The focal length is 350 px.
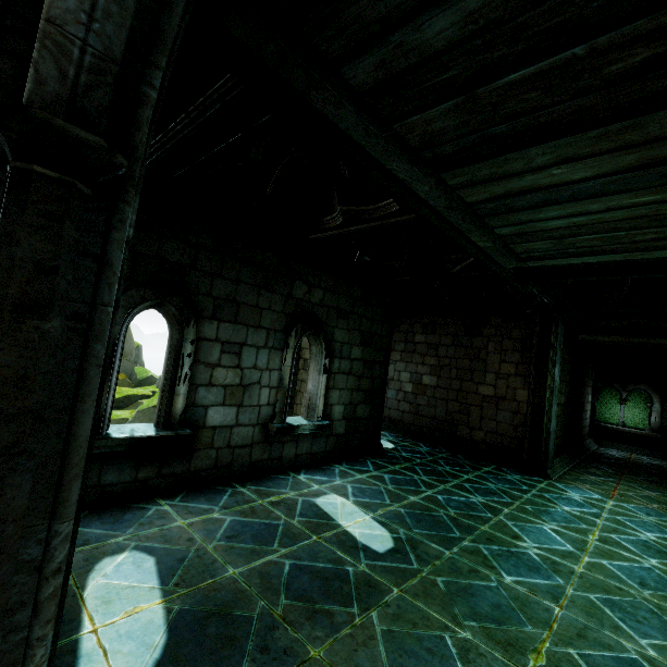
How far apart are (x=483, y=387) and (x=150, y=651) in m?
10.00

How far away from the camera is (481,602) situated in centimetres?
373

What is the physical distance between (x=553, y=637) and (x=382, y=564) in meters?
1.74

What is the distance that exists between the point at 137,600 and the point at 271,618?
120cm

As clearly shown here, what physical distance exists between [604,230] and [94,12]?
5.22m

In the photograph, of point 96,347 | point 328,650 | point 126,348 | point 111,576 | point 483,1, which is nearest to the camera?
point 96,347

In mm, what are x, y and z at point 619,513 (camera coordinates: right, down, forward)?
(5787, 3634, 7083)

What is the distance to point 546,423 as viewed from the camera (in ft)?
30.7

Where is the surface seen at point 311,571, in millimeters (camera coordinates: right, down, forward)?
(-244, 2623, 3872)

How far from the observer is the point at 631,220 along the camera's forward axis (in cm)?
397

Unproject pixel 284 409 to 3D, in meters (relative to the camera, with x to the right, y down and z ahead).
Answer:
(-0.98, 1.51, 6.92)

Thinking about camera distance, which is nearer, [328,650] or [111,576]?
[328,650]

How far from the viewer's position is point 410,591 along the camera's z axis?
3.76 meters

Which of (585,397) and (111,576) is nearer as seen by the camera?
(111,576)

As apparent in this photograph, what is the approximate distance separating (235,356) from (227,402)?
79cm

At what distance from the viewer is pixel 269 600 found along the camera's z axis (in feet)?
11.0

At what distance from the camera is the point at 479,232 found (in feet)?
16.7

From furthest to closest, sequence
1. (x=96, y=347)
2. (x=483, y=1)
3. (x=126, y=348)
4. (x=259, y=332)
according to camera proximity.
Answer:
(x=126, y=348), (x=259, y=332), (x=483, y=1), (x=96, y=347)

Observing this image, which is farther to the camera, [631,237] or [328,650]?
[631,237]

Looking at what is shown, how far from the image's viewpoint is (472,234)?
5.22 metres

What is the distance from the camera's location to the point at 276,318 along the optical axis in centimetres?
668

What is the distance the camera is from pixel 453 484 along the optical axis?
7.48 m

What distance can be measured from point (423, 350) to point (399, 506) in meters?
6.97
